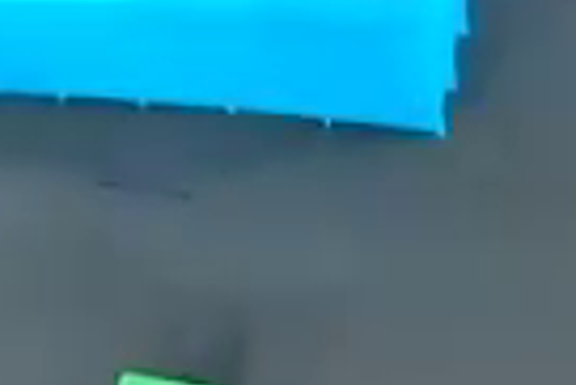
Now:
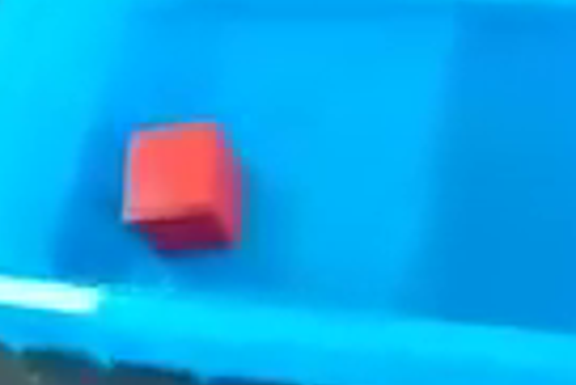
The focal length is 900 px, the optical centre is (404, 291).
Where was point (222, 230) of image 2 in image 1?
out of view
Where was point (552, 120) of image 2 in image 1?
out of view
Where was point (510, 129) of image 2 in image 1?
out of view
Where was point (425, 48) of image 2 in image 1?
out of view
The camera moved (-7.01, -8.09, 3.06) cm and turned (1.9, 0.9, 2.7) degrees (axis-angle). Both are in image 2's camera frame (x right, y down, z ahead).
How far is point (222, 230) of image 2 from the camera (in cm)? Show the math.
Same point in image 1: out of view, so can't triangulate
Depth by eye: about 27.5 cm
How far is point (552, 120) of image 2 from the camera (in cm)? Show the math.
Same point in image 1: out of view, so can't triangulate
Depth by eye: about 29.3 cm
